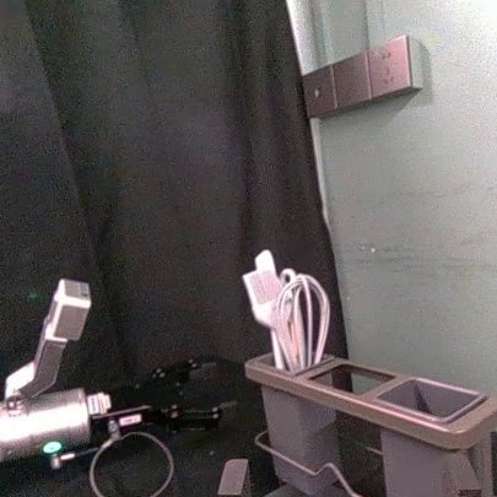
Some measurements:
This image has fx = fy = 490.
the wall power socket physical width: 3.5 inches
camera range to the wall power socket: 33.2 inches
